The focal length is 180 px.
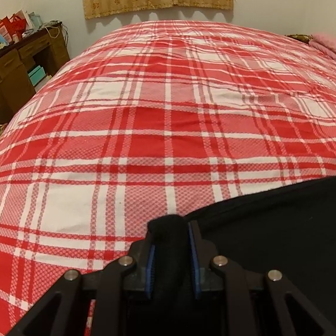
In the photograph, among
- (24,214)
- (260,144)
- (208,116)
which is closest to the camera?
(24,214)

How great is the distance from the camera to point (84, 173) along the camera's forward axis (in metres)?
0.13

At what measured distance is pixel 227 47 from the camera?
0.38 meters

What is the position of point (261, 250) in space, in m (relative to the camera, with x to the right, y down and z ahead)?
(0.060, 0.051, 0.095)

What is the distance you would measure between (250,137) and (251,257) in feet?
0.38

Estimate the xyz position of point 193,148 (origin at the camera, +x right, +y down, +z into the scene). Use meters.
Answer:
(0.022, -0.017, 0.153)

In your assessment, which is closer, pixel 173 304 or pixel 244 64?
pixel 173 304

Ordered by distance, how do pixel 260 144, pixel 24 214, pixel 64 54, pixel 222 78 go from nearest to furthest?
1. pixel 24 214
2. pixel 260 144
3. pixel 222 78
4. pixel 64 54

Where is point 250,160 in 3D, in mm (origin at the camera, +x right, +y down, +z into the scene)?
(71, -7, 146)

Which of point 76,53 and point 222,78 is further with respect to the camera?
point 76,53

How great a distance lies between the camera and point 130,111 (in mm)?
179

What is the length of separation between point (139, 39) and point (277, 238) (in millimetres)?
549

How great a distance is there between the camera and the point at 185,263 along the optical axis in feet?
0.30

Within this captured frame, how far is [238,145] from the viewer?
158 millimetres

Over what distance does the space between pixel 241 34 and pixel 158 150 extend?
0.74 meters

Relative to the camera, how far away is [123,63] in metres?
0.26

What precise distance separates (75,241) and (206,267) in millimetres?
81

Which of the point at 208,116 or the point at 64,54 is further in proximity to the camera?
the point at 64,54

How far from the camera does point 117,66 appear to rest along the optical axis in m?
0.25

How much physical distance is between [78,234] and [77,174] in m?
0.05

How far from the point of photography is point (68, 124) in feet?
0.54

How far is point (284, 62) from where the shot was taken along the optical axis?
34.8 cm

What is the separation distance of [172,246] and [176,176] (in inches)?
2.18
